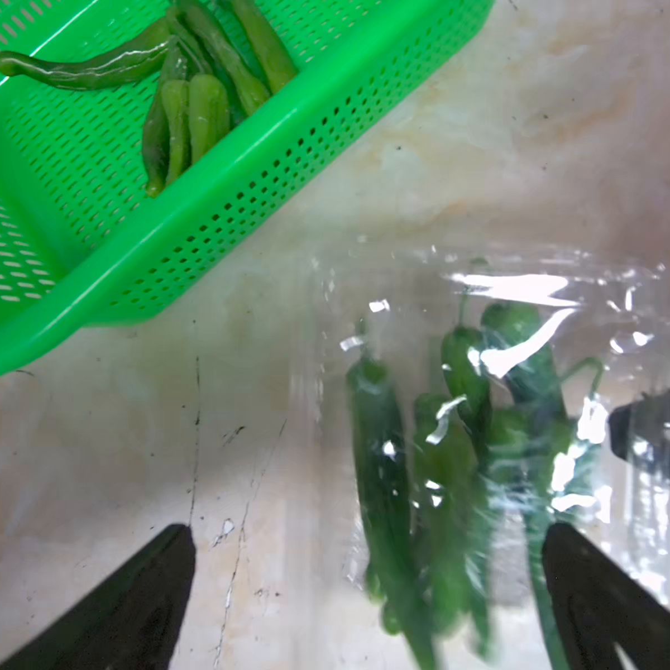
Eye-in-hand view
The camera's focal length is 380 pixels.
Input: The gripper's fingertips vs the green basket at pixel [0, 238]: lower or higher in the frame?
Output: lower
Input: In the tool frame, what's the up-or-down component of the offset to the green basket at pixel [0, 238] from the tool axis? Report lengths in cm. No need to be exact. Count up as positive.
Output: 4
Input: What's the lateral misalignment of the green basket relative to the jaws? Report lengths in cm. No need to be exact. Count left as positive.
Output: 20
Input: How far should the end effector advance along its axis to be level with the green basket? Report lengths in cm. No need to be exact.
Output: 14
